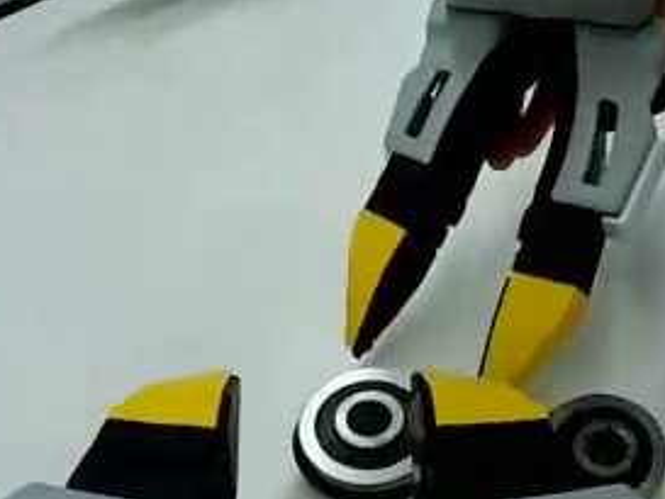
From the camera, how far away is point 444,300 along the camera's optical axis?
7.96 inches

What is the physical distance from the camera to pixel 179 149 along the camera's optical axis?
32.2 centimetres

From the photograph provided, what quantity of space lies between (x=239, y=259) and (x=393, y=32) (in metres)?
0.334

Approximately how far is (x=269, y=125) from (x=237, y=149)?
0.034 metres

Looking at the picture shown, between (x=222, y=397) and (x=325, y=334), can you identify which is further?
(x=325, y=334)

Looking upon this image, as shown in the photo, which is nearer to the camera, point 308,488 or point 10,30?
point 308,488

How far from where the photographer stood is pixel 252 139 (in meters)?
0.324

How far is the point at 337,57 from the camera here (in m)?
0.430

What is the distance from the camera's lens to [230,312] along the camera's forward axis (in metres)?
0.209

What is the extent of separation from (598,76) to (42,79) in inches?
21.79

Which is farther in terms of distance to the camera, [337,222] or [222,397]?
[337,222]

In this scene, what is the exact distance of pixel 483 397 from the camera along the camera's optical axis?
10.0 cm

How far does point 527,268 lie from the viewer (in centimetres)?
14.1

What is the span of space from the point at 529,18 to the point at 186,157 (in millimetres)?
231

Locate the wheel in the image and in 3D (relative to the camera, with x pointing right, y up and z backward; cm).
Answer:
(361, 439), at (0.8, -5.4, -13.7)

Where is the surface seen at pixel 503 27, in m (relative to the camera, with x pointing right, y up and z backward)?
(0.058, 0.073, -0.155)

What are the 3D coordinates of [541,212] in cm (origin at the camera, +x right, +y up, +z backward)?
(6.0, 0.9, -14.0)

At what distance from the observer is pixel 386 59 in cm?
41.4
